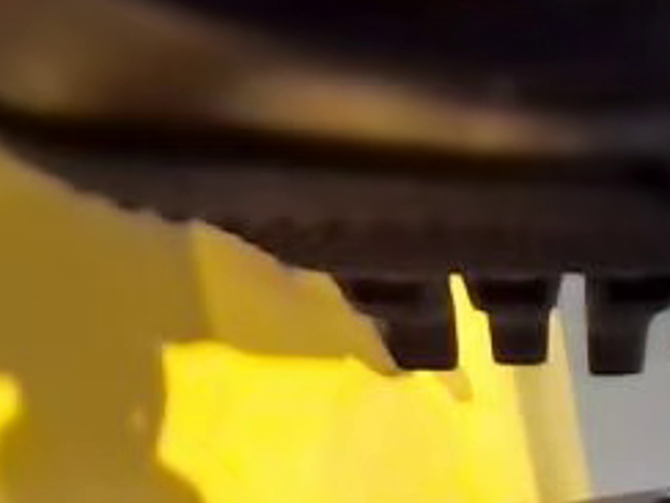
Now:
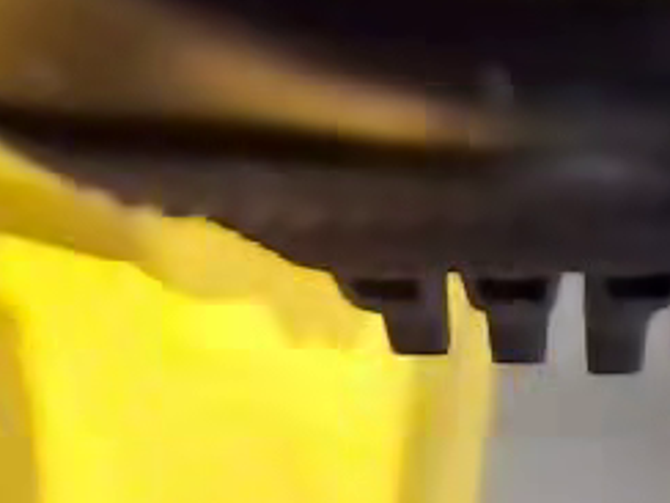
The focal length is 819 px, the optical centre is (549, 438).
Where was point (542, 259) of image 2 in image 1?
on the gripper
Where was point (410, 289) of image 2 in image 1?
on the gripper
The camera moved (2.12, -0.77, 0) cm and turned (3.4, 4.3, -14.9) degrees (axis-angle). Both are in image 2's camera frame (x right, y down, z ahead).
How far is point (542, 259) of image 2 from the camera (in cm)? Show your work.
Match in image 1: it moves with the camera, so can't triangulate
Estimated depth ~ 7.2 cm
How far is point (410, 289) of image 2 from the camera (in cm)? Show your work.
Match in image 1: it moves with the camera, so can't triangulate
Estimated depth ~ 9.4 cm
